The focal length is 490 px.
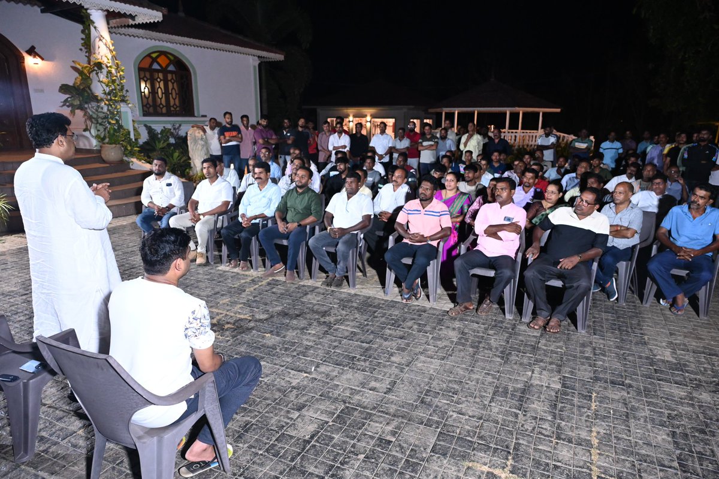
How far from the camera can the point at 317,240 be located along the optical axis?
584 centimetres

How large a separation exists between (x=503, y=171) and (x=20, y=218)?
8.08m

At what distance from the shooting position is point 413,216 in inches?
215

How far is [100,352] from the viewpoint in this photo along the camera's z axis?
3418 millimetres

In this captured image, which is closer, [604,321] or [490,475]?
[490,475]

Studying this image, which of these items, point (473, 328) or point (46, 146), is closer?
point (46, 146)

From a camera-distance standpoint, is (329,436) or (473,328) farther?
(473,328)

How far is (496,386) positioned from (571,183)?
4.78m

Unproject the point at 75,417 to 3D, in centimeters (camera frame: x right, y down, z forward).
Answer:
(-188, 118, 324)

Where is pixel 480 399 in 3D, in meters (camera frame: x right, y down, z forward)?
(0.86, 1.13, 3.45)

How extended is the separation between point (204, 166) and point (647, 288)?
555 centimetres

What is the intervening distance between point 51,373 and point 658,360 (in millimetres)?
4390

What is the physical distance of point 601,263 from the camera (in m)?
5.34

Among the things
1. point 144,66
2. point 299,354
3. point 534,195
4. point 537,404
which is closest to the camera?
point 537,404

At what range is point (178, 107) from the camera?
14375 mm

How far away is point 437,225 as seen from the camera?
211 inches

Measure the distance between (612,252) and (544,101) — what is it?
1484 centimetres

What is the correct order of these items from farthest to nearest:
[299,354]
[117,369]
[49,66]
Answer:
[49,66], [299,354], [117,369]

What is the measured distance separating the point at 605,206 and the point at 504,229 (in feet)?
4.57

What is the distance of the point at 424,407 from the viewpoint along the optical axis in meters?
3.36

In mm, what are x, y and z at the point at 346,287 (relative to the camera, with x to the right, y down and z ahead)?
(-149, 553, 5645)

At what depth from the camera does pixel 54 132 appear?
9.96ft

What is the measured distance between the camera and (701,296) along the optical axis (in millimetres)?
4887
